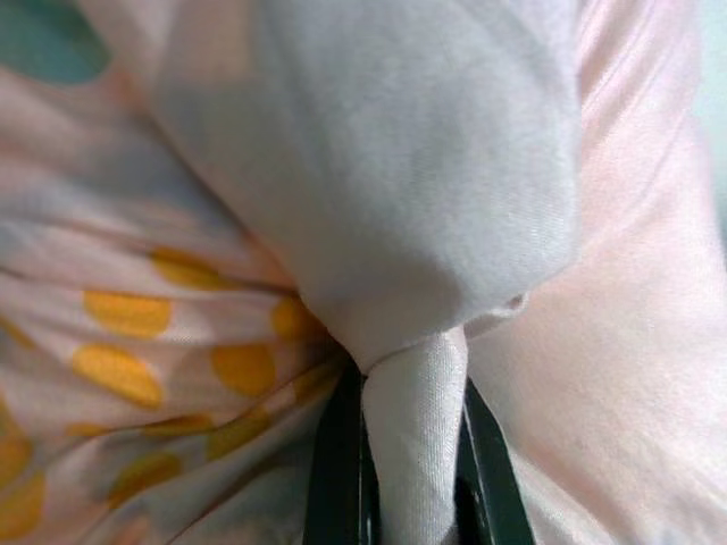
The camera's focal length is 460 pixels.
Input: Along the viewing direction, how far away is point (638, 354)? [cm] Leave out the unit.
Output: 10.3
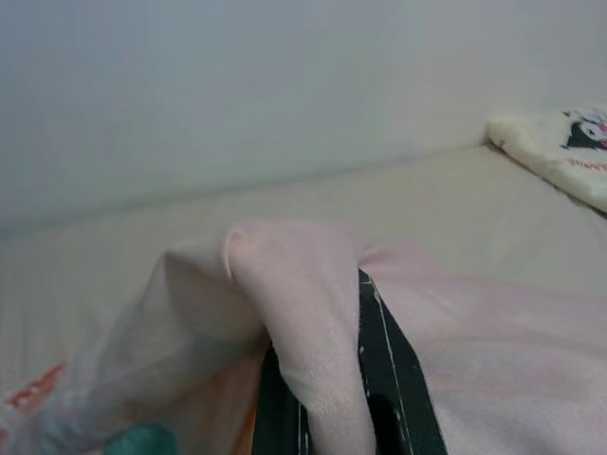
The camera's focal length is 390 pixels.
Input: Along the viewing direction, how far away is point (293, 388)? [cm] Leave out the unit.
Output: 6.5
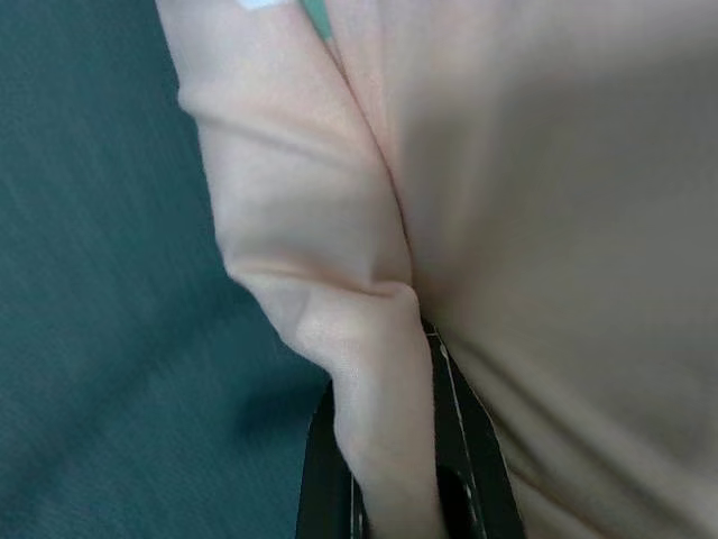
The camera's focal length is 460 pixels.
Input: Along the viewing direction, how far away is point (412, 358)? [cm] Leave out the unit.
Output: 6.7
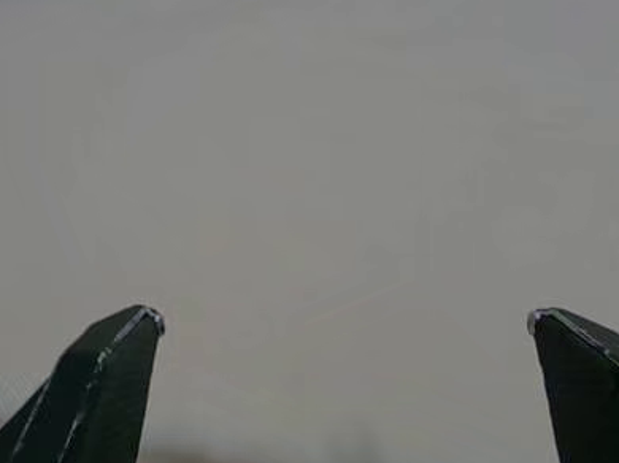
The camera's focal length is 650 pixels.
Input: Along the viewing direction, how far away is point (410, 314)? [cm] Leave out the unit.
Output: 31.7
